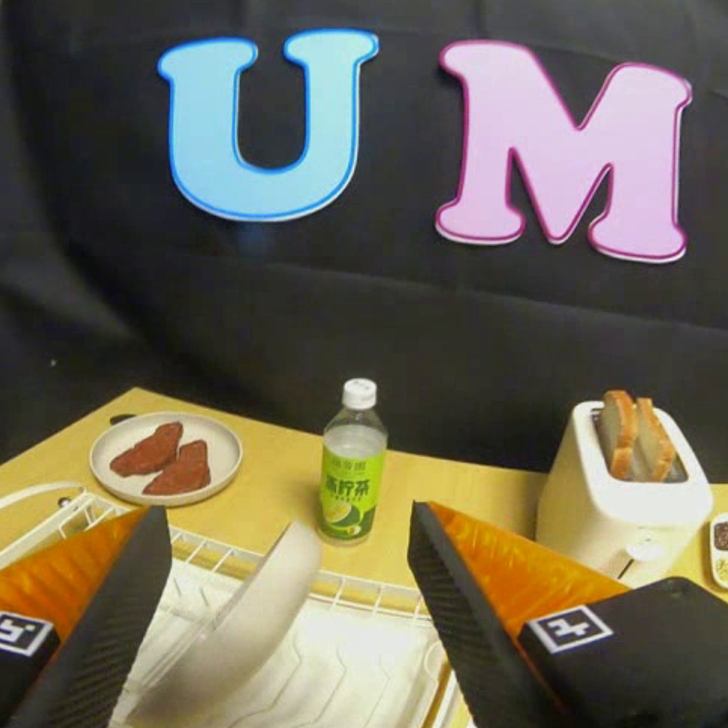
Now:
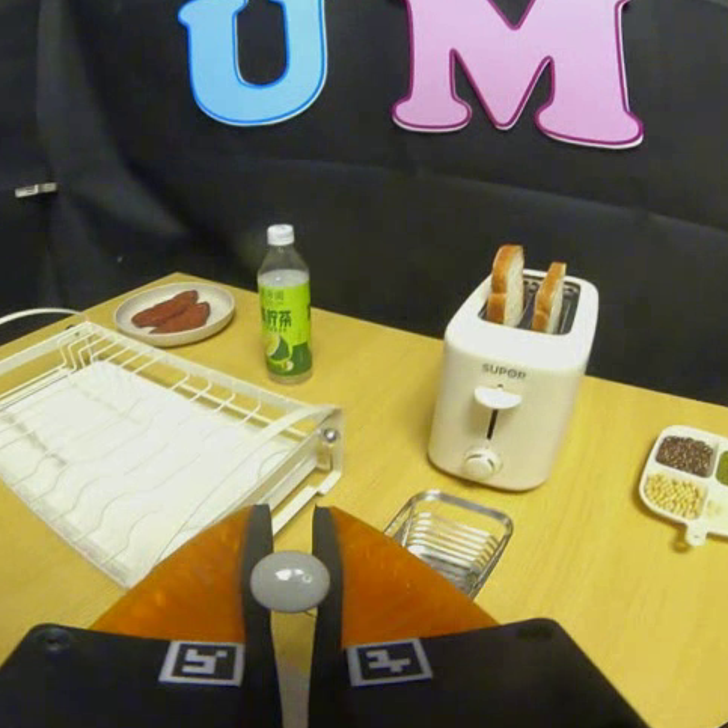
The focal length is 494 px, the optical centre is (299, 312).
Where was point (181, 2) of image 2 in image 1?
[164, 47]
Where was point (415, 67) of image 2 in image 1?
[467, 165]
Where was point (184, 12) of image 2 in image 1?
[167, 62]
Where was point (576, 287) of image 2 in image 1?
[666, 421]
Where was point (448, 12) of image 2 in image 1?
[510, 103]
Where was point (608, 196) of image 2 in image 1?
[643, 309]
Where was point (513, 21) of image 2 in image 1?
[577, 120]
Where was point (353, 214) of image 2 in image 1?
[372, 331]
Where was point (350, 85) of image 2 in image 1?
[381, 178]
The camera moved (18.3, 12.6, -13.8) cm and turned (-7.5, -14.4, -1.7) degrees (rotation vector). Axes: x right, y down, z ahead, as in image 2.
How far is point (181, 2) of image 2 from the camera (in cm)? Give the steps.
Same point in image 1: (164, 47)
Lens distortion: too large to triangulate
Estimated depth ≈ 74.4 cm
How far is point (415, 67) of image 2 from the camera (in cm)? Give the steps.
Same point in image 1: (467, 165)
Lens distortion: too large to triangulate
Estimated depth ≈ 60.9 cm
